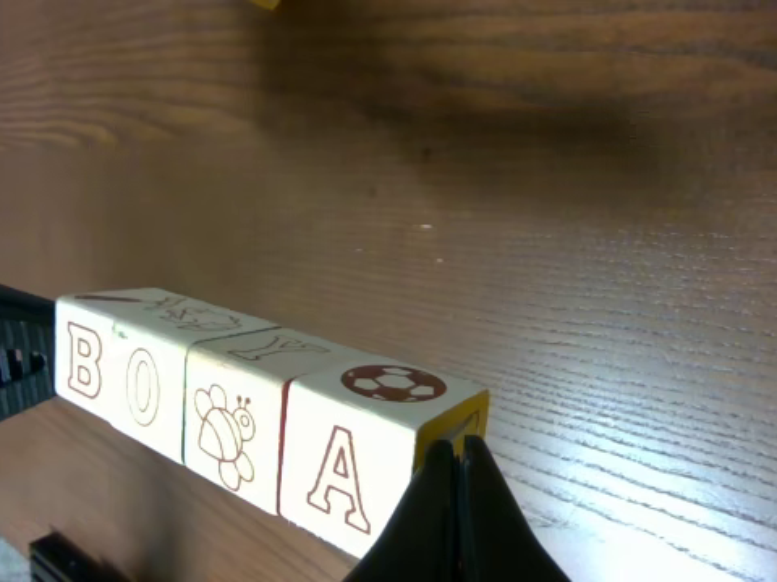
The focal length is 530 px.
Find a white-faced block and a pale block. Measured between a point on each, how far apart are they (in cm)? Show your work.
White-faced block: at (373, 406), depth ≈ 10.0 cm
Pale block: at (243, 366), depth ≈ 11.4 cm
Offset in the image plane ≈ 3.1 cm
Depth offset = 11.4 - 10.0 = 1.4 cm
Distance = sqrt(offset in the image plane^2 + depth offset^2) = sqrt(3.1^2 + 1.4^2) = 3.4 cm
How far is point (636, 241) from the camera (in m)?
0.20
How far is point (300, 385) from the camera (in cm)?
10.7
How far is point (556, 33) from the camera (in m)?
0.21
